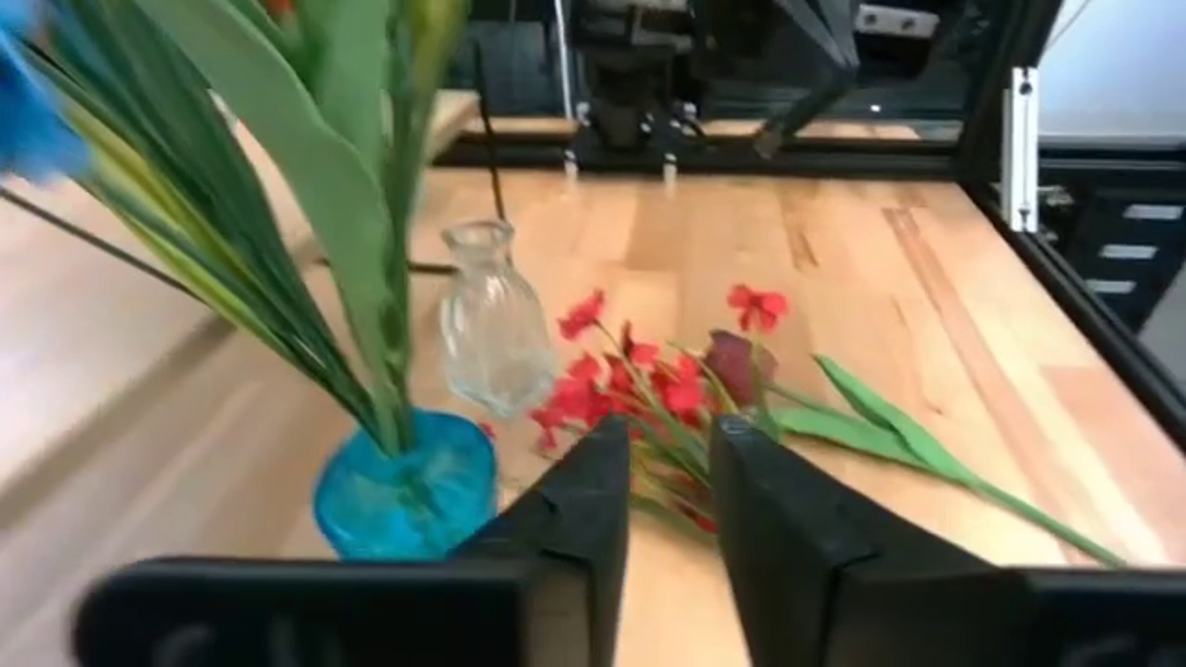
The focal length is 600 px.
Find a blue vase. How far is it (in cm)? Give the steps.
Pixel: (404, 486)
Opposite edges: (317, 484), (495, 484)
Apparent size = 495 - 317 = 178 px
True size ≈ 6.8 cm
Distance = focal length × true size / apparent size = 600 × 6.8 / 178 = 22.9 cm
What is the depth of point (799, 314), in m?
0.446
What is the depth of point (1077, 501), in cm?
31.1
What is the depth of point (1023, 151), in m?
0.542
